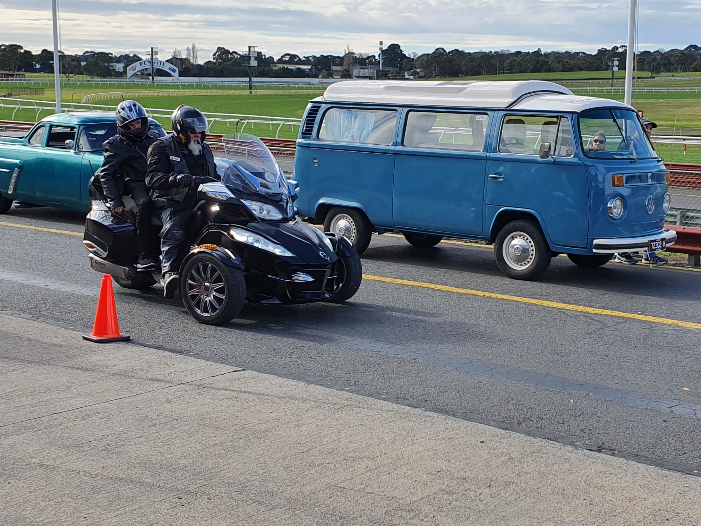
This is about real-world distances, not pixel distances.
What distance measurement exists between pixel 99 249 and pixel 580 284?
16.6ft

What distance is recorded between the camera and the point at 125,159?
10368 millimetres

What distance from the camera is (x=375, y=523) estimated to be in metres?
4.83

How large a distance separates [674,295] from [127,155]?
5.65 meters

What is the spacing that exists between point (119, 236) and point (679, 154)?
3141 centimetres

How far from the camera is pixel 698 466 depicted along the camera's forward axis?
564cm

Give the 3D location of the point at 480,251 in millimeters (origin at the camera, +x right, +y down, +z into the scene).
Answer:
(1740, -152, 14263)

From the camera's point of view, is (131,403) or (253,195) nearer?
(131,403)

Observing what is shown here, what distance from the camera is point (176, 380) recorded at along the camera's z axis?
7476 mm

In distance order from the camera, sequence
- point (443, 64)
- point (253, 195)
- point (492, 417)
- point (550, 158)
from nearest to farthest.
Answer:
point (492, 417)
point (253, 195)
point (550, 158)
point (443, 64)

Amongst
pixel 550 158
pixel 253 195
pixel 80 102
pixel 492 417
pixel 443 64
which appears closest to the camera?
pixel 492 417

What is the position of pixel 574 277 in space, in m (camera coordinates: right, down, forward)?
(2.59, 0.16, 12.23)

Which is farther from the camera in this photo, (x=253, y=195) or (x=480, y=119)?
(x=480, y=119)

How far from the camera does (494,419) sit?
658 cm

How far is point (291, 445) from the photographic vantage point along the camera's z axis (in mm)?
5984

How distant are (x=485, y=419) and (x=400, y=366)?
4.74 ft

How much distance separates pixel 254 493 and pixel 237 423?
4.01 feet

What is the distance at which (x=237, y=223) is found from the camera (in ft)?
32.1

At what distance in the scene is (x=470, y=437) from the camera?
6.15 metres

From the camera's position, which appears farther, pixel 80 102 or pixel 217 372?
pixel 80 102

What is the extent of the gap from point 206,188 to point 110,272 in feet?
5.59

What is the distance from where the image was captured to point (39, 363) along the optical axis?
7.96 meters

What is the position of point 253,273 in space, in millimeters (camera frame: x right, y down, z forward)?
(-849, 97, 9644)
